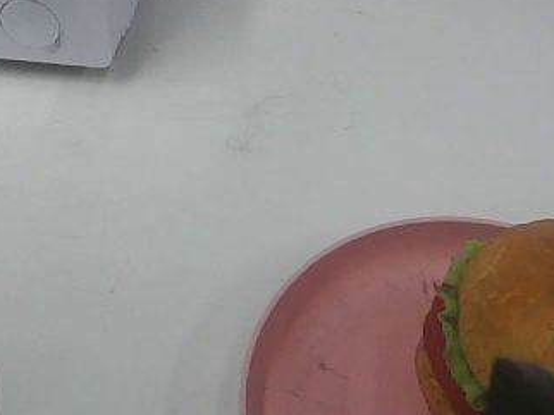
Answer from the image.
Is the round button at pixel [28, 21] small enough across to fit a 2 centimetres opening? No
